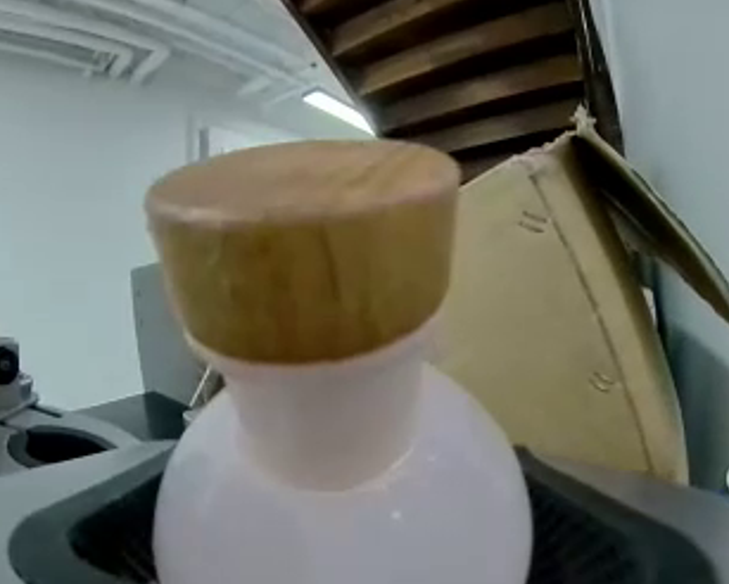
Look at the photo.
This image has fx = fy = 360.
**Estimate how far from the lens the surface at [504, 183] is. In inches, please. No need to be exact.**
9 inches

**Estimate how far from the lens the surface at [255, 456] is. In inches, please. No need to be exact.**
3 inches

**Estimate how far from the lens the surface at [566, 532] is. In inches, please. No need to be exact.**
3 inches

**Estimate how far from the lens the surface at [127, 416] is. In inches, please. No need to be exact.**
23 inches

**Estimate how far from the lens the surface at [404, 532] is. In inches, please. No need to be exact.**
3 inches

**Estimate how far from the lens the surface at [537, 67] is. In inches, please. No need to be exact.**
62 inches

